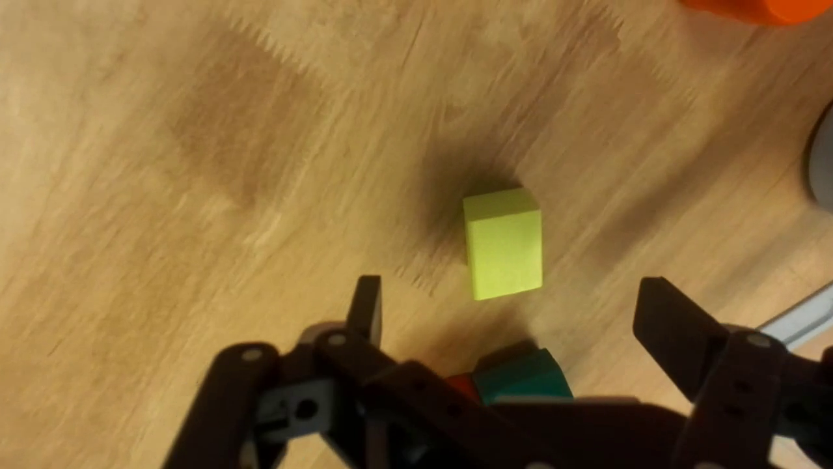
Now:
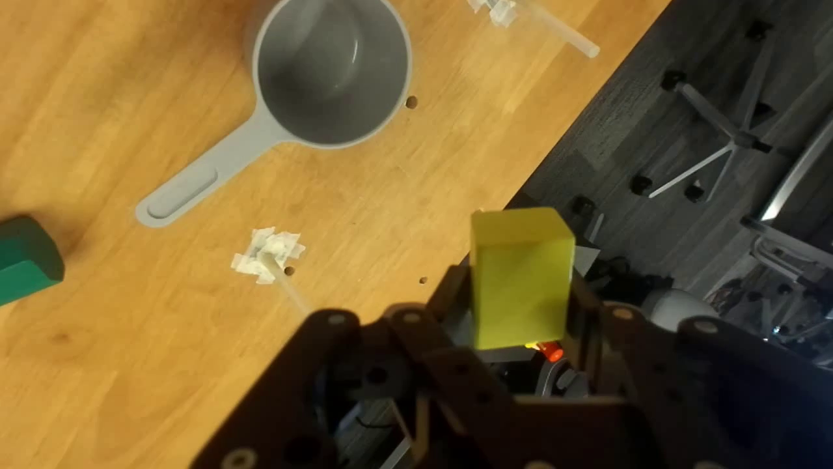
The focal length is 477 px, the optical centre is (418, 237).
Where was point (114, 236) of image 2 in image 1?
[598, 368]
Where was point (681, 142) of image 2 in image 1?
out of view
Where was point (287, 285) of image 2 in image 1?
hidden
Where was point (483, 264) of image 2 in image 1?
moved
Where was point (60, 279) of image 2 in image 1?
hidden
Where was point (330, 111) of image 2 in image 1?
out of view
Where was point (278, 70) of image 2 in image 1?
out of view
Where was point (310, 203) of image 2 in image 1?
hidden
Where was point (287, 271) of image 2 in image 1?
hidden
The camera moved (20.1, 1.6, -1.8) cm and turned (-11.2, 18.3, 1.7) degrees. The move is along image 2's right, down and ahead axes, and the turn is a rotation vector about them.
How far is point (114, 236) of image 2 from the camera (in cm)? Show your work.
Same point in image 1: (598, 368)
Lens distortion: small
Without the rotation = (598, 368) rotated by (11.2, -18.3, -1.7) degrees = (437, 263)
Shift in x = 437 - 114 = 323 px
Pixels from centre = 437 - 418 = 19 px
Depth = (focal length * move right - pixels from centre * move ahead) / shift = (477 * 20.1 - 19 * (-1.8)) / 323 = (9587.7 - (-34.2)) / 323 = 9621.9 / 323 = 29.8 cm
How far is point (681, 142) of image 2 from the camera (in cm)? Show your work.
Same point in image 1: out of view, so can't triangulate
Depth: about 176.0 cm
